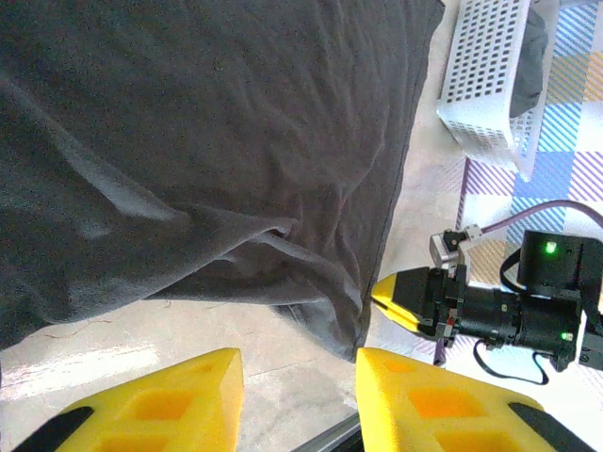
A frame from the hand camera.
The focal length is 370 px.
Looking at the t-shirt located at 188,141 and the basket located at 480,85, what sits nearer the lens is the t-shirt.
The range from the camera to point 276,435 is 34.8 centimetres.
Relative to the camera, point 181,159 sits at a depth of 22.7 centimetres.
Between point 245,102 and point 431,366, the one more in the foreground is point 431,366.
